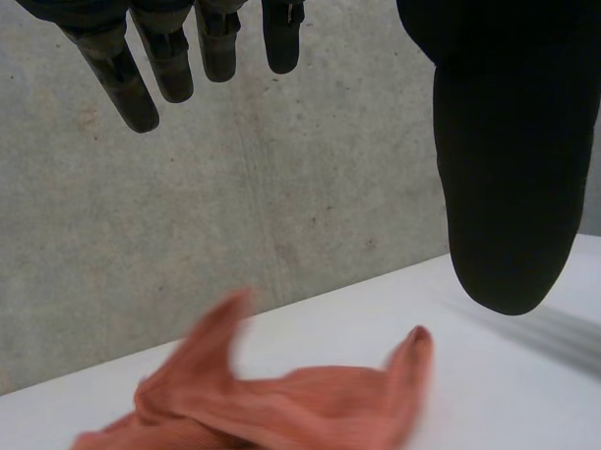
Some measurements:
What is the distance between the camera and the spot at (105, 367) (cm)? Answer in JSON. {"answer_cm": 64.6}
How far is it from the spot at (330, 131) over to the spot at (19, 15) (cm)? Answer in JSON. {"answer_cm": 53.2}
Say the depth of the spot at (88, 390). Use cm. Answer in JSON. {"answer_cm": 57.9}
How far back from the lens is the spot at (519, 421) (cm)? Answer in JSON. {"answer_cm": 35.8}
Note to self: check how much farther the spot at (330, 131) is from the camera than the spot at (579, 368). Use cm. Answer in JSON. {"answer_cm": 34.5}
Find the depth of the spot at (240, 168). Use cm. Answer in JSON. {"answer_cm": 70.8}
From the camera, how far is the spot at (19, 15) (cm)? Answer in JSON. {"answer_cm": 57.3}
